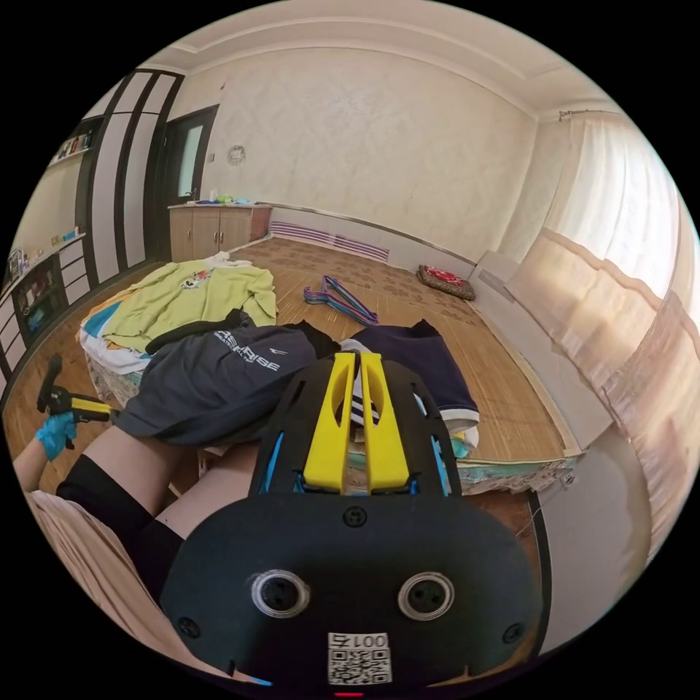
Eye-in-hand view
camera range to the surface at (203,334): 516 millimetres.
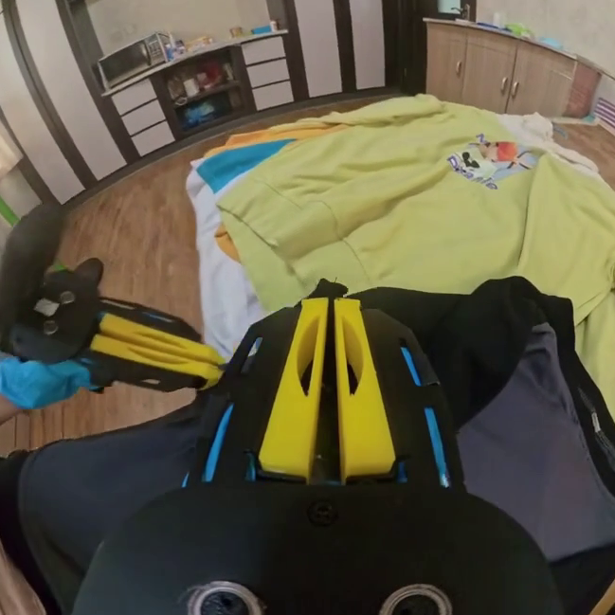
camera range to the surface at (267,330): 97 millimetres.
